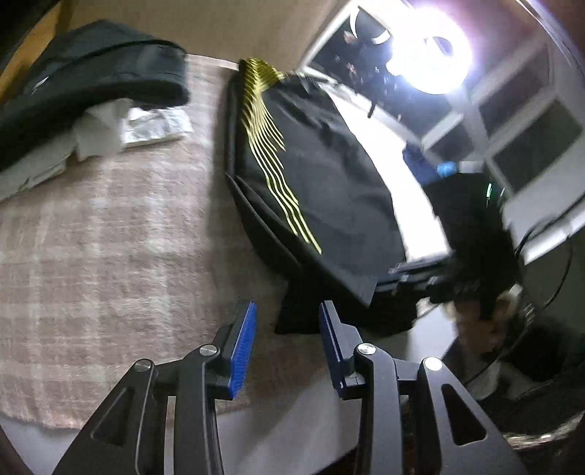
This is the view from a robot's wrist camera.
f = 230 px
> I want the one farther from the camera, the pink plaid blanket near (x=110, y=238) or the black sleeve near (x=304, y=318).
black sleeve
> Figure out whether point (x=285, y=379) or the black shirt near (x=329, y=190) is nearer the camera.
point (x=285, y=379)
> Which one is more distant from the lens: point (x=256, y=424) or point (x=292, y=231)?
point (x=292, y=231)
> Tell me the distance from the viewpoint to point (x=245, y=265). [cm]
15.0
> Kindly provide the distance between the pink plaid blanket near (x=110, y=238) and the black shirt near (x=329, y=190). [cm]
19.5
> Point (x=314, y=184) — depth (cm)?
21.0
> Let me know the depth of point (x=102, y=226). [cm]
10.5
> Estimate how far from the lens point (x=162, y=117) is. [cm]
15.8
